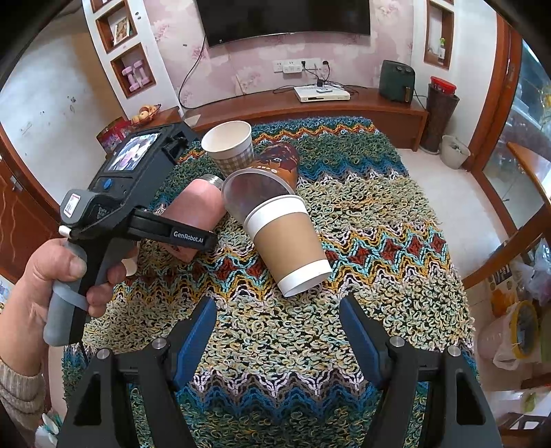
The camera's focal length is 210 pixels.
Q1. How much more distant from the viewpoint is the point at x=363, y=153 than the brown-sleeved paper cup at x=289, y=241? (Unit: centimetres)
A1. 13.7 cm.

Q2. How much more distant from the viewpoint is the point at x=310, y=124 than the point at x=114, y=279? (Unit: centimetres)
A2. 25.3 cm.

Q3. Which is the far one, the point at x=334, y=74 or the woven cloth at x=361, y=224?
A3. The point at x=334, y=74.

